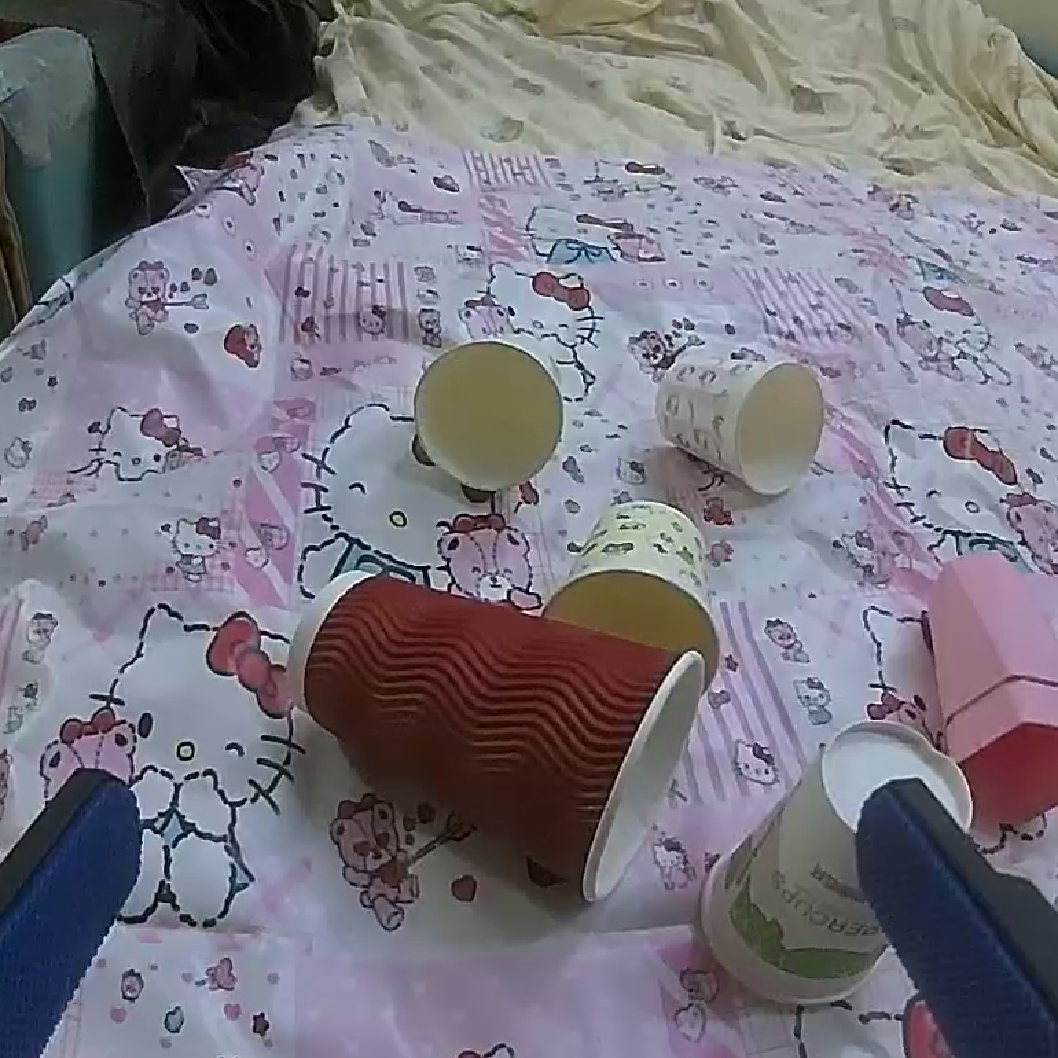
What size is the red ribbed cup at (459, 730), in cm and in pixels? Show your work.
Actual size ≈ 13.7 cm
Edge pixels: (298, 691), (668, 782)
Apparent size = √((668 − 298)² + (782 − 691)²) = 381 px
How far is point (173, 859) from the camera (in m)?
0.256
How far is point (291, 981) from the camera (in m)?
0.237
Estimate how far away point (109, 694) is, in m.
0.302
